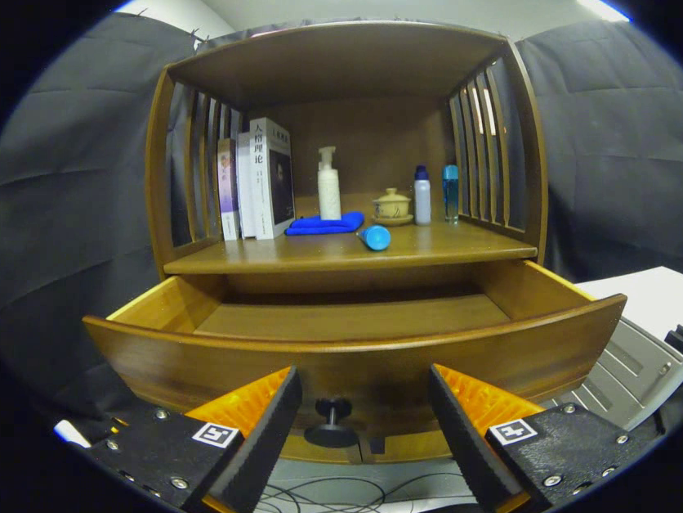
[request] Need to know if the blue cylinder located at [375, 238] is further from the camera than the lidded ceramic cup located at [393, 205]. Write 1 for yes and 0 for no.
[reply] 0
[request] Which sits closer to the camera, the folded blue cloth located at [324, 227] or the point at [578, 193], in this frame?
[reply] the folded blue cloth located at [324, 227]
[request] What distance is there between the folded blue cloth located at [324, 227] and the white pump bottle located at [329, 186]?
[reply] 0.107 m
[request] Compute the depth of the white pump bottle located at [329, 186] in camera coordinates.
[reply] 0.538 m
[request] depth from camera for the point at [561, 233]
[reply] 0.897 m
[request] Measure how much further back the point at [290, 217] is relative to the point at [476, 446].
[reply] 0.550 m
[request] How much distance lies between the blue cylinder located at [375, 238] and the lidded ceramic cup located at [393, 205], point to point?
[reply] 0.215 m
